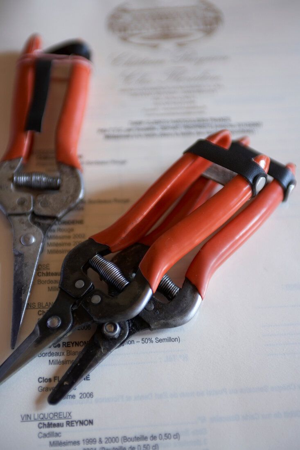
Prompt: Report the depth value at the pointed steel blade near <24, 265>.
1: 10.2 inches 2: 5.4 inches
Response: 1

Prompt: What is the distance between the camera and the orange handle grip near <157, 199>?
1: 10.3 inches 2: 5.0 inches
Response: 1

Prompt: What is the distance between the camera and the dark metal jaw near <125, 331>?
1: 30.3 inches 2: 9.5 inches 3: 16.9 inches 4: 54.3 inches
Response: 2

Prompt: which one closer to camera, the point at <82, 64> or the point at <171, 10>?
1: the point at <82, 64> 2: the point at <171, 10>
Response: 1

